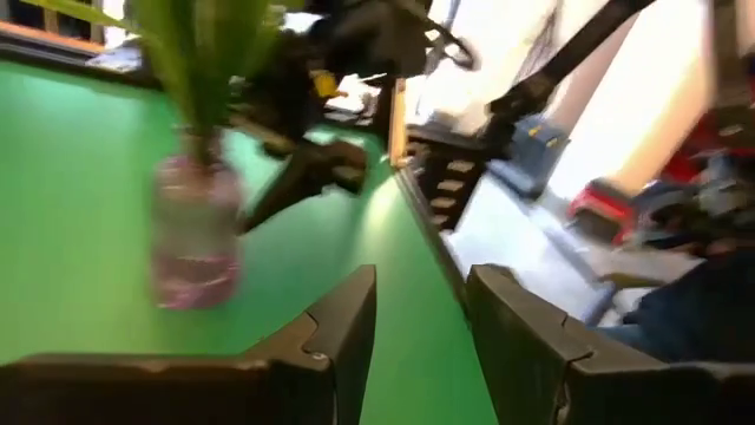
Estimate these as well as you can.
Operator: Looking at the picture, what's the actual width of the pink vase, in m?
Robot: 0.049 meters.
